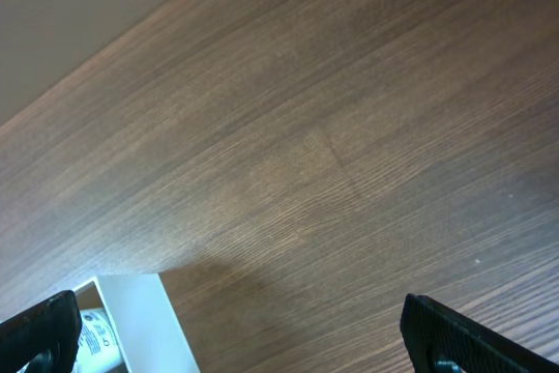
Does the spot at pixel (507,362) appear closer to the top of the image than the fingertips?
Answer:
No.
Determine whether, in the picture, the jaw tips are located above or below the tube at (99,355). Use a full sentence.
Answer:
The jaw tips appear above the tube at (99,355) in the picture.
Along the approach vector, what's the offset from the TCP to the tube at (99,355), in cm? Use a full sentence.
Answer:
Only counting the approach direction, the tube at (99,355) is forward of the fingertip plane by 10.7 cm.
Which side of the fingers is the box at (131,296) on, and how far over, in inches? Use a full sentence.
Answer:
Lining my fingers up with the box at (131,296) takes a sideways move of 4.4 in to the left.
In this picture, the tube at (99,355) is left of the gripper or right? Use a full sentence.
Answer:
Measured against the claw, the tube at (99,355) lies left.
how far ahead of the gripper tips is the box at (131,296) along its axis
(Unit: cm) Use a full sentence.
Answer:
Counting only the direction the gripper points, the box at (131,296) is ahead of the jaw tips by 17.3 cm.
